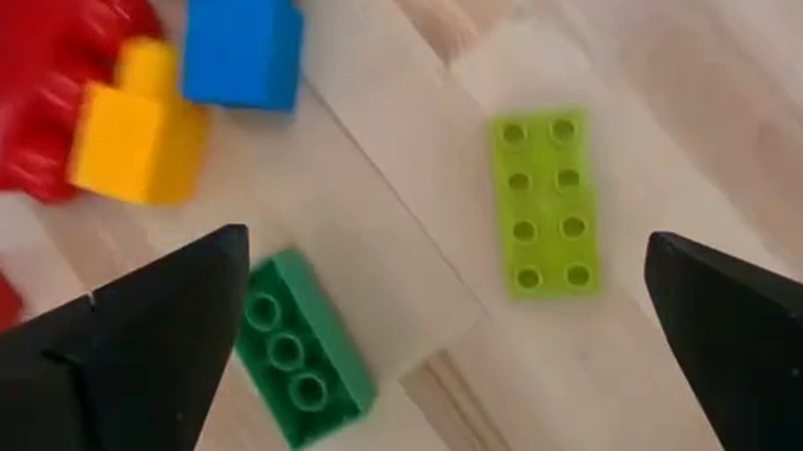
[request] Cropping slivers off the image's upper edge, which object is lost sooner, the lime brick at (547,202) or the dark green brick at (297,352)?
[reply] The lime brick
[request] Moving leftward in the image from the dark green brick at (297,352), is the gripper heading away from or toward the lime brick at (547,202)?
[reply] Away from
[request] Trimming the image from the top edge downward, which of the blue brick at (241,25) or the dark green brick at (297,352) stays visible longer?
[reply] The dark green brick
